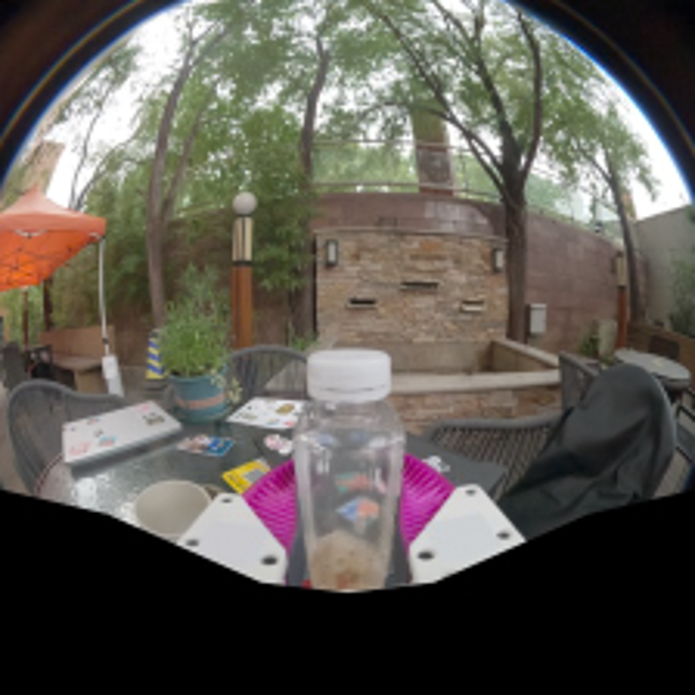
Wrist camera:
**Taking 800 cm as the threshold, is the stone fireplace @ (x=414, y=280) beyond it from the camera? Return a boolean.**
false

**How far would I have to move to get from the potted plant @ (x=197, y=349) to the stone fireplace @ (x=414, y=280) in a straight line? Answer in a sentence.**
The Euclidean distance from the potted plant @ (x=197, y=349) to the stone fireplace @ (x=414, y=280) measures 299 cm.

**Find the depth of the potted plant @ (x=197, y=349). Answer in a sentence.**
Measured from the camera, the potted plant @ (x=197, y=349) is 54 cm away.

